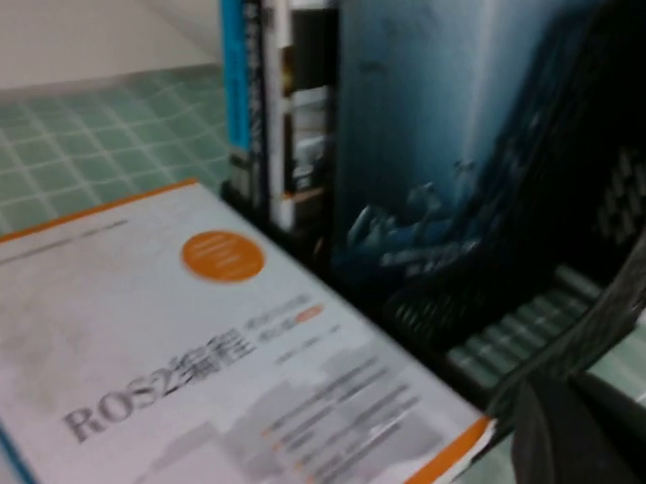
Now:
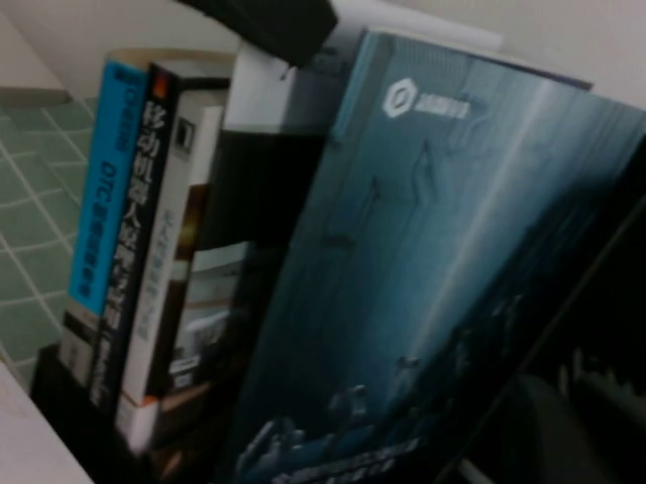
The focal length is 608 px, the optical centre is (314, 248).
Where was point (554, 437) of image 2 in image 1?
on the gripper
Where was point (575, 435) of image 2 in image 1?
on the gripper
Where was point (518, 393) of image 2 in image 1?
on the gripper
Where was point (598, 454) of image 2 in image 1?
on the gripper
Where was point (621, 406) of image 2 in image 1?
on the gripper
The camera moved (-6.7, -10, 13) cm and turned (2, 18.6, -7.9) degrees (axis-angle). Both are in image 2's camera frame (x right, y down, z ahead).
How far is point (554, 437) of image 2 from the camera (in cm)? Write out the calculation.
In image 1: it moves with the camera, so can't triangulate
Estimated depth ≈ 8.8 cm
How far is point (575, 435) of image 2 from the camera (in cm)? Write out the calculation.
In image 1: it moves with the camera, so can't triangulate
Estimated depth ≈ 8.9 cm
